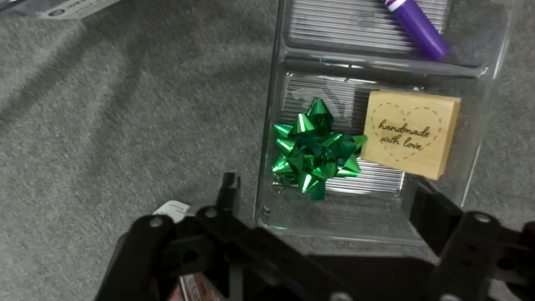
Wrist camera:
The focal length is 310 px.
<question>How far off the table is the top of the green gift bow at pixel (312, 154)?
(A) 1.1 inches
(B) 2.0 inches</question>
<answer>A</answer>
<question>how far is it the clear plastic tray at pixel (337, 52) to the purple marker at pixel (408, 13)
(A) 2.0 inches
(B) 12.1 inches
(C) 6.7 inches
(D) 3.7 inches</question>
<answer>A</answer>
